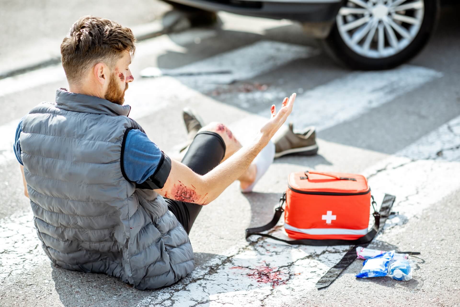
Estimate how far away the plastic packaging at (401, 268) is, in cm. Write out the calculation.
Edges: (387, 269), (413, 269)
Physical size ≈ 13.8 cm
Apparent size = 413 - 387 = 26 px
Focal length ≈ 520 px
Depth = focal length * physical size / apparent size = 520 * 13.8 / 26 = 276.0 cm
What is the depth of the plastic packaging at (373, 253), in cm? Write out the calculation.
Edges: (356, 250), (406, 259)
Physical size ≈ 30.0 cm
Apparent size = sqrt((406 - 356)^2 + (259 - 250)^2) = 51 px
Depth = focal length * physical size / apparent size = 520 * 30.0 / 51 = 305.9 cm
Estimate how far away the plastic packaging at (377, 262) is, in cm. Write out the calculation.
Edges: (355, 277), (394, 251)
Physical size ≈ 25.7 cm
Apparent size = sqrt((394 - 355)^2 + (277 - 251)^2) = 47 px
Depth = focal length * physical size / apparent size = 520 * 25.7 / 47 = 284.3 cm
